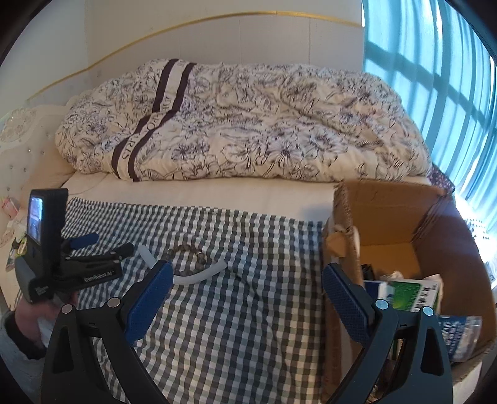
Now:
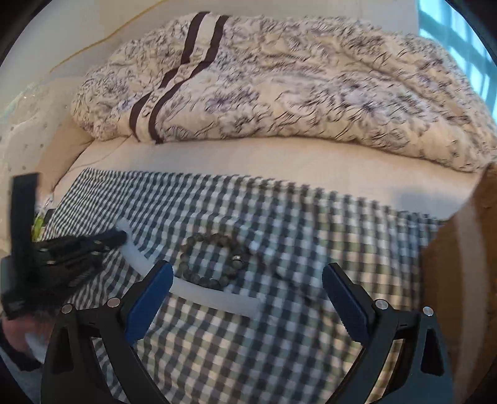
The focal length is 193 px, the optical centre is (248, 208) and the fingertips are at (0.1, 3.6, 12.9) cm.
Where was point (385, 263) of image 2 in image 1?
[298, 261]
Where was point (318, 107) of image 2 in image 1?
[249, 156]
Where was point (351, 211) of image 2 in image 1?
[274, 226]
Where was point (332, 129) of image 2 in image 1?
[259, 170]
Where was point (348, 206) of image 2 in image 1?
[273, 222]
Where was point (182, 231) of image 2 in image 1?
[159, 243]
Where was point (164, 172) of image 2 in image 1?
[143, 204]
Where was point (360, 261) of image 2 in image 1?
[280, 261]
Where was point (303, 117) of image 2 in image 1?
[239, 164]
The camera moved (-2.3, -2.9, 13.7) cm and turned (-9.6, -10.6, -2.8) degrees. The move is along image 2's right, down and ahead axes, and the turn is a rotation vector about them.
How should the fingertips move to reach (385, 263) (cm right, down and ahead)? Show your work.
In image 1: (298, 261)
Lens distortion: too large to triangulate
Estimated depth ≈ 15.3 cm
Right of the camera ≈ 14.0 cm
Down from the camera ≈ 5.6 cm
Offset = (right, down, depth) - fingertips = (14.0, 5.6, 15.3) - (0.1, 3.6, 12.9) = (13.9, 2.0, 2.4) cm
Is that point where the fingertips would close? no
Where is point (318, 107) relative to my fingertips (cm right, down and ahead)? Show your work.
In image 1: (249, 156)
Lens distortion: too large to triangulate
Estimated depth ≈ 25.7 cm
Right of the camera ≈ 11.0 cm
Down from the camera ≈ -15.8 cm
Offset = (right, down, depth) - fingertips = (11.0, -15.8, 25.7) - (0.1, 3.6, 12.9) = (10.9, -19.4, 12.8) cm
Is that point where the fingertips would close? no
